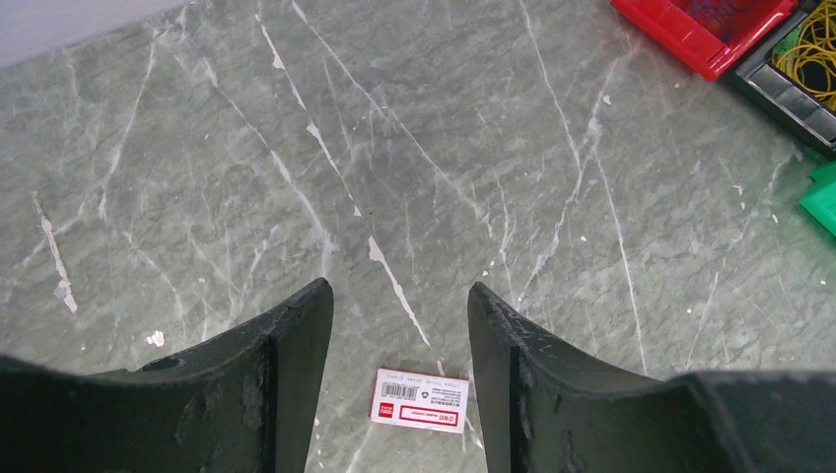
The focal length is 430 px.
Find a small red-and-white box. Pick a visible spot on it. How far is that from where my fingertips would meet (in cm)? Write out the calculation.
Where the fingertips would meet: pixel (399, 289), depth ≈ 14.9 cm
Small red-and-white box: pixel (419, 401), depth ≈ 31.1 cm
Forward = object depth − fingertip depth = 31.1 − 14.9 = 16.2 cm
Right of the fingertips ≈ 0.8 cm
Down from the fingertips ≈ 10.1 cm
Total distance = √(forward² + right² + down²) = √(16.2² + 0.8² + 10.1²) = 19.1 cm
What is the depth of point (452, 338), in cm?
33.9
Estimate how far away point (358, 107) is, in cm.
37.8
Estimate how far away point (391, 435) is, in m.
0.319
